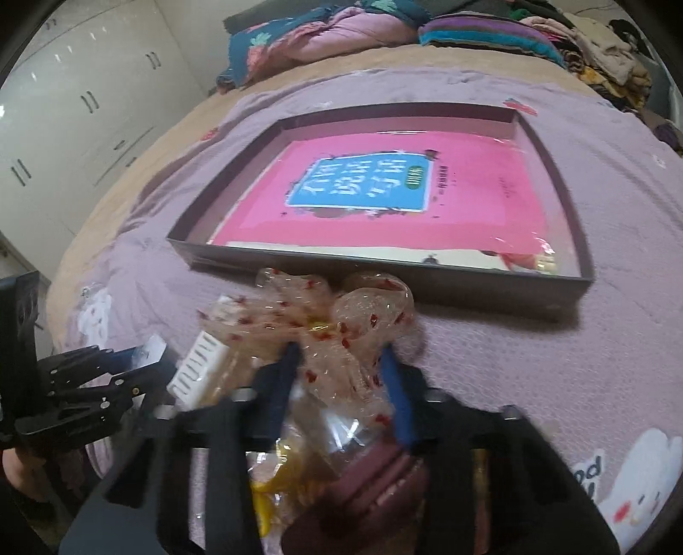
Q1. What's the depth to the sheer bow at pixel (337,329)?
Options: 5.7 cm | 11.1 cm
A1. 11.1 cm

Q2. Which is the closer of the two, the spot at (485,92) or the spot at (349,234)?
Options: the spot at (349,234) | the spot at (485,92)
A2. the spot at (349,234)

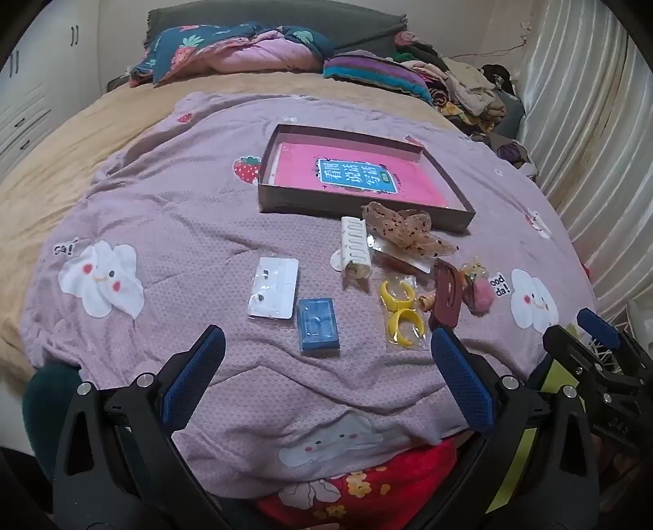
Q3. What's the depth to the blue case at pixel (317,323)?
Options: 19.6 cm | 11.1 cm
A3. 19.6 cm

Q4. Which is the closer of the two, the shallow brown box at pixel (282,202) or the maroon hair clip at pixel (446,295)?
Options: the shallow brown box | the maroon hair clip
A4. the maroon hair clip

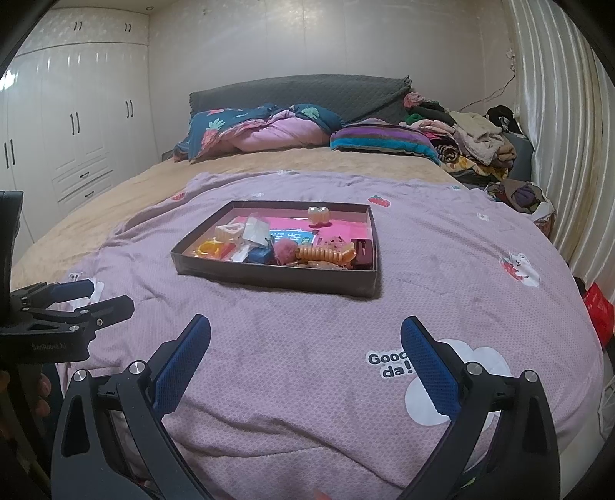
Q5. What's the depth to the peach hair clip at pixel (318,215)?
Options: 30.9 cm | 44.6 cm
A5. 44.6 cm

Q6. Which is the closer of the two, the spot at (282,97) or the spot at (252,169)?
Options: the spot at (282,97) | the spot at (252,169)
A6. the spot at (252,169)

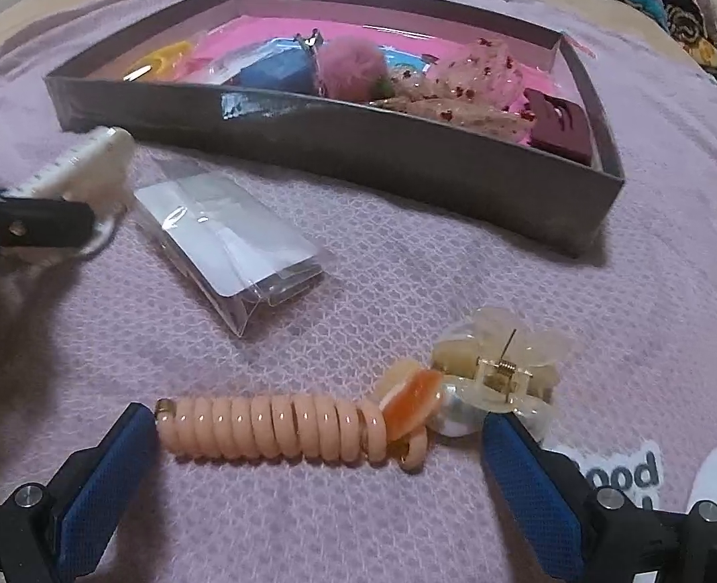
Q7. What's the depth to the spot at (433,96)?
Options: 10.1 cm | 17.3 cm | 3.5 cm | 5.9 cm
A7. 17.3 cm

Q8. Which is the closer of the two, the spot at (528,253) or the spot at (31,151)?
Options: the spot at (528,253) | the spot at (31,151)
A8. the spot at (528,253)

